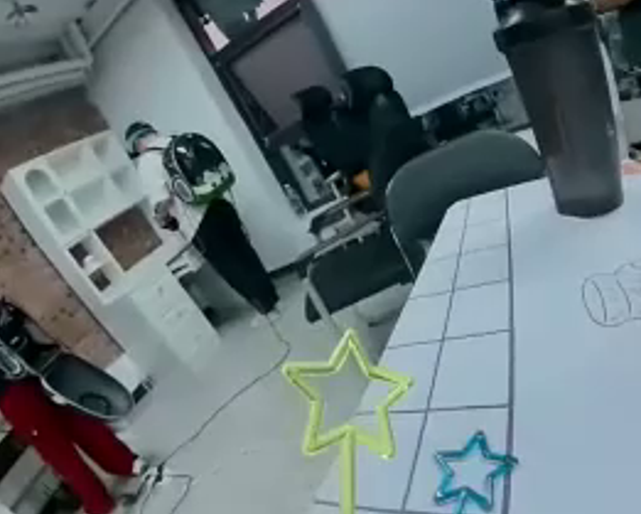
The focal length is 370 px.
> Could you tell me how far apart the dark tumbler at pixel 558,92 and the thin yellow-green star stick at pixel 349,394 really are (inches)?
Looks like 55.5 in.
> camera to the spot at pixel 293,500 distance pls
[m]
1.143 m.
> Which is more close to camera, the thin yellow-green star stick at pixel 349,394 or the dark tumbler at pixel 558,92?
It's the dark tumbler.
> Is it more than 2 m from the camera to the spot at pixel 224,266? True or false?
True
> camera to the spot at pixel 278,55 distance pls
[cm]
284.2 cm from the camera.
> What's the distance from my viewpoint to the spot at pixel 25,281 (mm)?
Roughly 2300 mm from the viewpoint.
